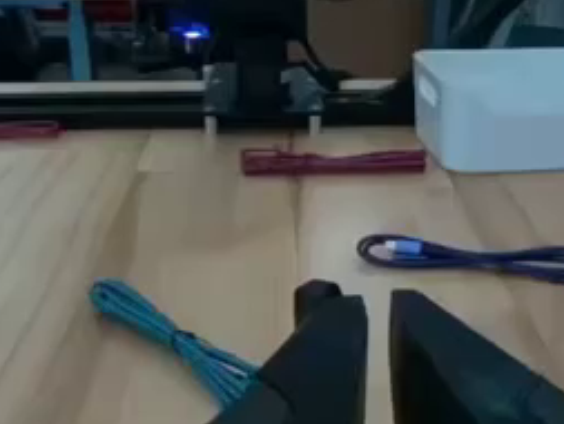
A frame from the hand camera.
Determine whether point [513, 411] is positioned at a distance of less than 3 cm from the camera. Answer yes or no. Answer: no
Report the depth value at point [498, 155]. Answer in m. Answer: It's 0.630 m away.
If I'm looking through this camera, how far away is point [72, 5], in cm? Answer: Close to 229.9 cm.
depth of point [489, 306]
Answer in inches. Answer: About 17.4 in.
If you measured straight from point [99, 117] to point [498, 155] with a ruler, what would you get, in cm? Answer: Estimated: 41.0 cm.
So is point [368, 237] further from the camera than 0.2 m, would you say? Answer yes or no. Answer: yes
